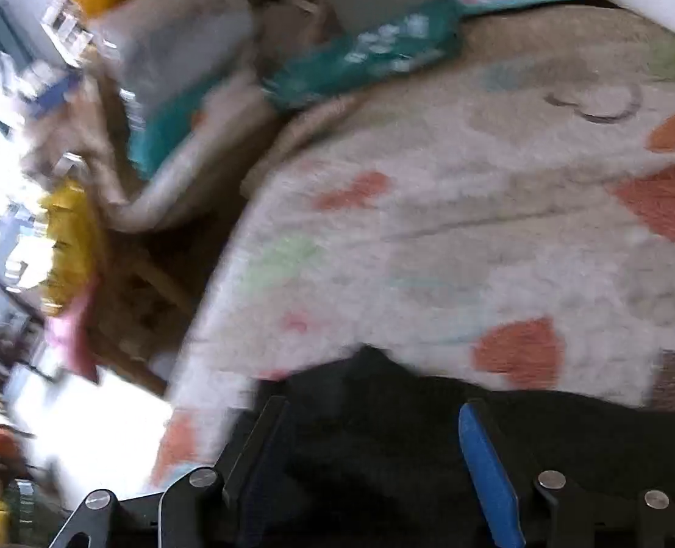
**Question:** Find the depth of point column 117, row 42.
**Answer:** That's 612 mm.

**Question:** I want the depth gap: how far behind the quilt @ column 500, row 228 is point column 537, row 82?
**Answer:** It's 100 mm deeper.

**Question:** Measure point column 537, row 82 to the quilt @ column 500, row 228, straight line.
**Answer:** It comes to 265 mm.

**Question:** Looking at this photo, is point column 388, row 69 or the pants @ column 594, row 466 farther from where the picture was taken?
**Answer:** The farther one is point column 388, row 69.

